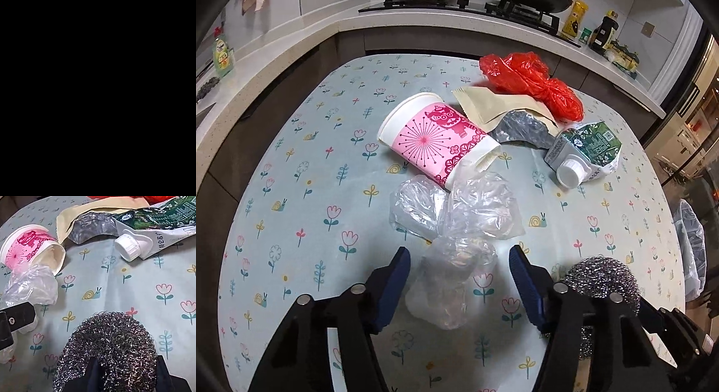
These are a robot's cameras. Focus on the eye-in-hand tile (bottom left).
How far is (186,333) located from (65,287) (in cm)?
14.0

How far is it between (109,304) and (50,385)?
9.4cm

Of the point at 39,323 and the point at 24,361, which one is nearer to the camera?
the point at 24,361

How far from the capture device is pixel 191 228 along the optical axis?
0.182 metres

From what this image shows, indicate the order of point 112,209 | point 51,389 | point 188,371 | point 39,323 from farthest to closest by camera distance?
point 112,209 → point 39,323 → point 51,389 → point 188,371

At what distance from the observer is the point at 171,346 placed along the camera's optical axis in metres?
0.145

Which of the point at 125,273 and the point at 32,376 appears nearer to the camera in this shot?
the point at 32,376

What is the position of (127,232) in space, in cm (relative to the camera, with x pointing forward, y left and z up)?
(19.2, -2.8, 6.3)

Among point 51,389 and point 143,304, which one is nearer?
point 51,389

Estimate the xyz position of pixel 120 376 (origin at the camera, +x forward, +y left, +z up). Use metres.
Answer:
(0.103, -0.012, -0.046)

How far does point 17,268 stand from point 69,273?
0.065m

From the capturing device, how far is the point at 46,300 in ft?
0.628

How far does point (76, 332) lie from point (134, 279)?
0.298ft

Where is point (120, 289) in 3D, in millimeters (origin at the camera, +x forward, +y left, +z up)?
(198, -23, 5)

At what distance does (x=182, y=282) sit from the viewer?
0.180 metres

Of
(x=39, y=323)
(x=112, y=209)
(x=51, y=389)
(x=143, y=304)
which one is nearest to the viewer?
(x=51, y=389)

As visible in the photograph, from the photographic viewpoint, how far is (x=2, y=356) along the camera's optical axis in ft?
0.555

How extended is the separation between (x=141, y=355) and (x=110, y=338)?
2.3cm

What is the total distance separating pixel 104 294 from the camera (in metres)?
0.200

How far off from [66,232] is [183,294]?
0.174 m

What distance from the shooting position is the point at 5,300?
0.181 meters

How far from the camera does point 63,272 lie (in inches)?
9.61

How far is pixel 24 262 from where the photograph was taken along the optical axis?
221 millimetres
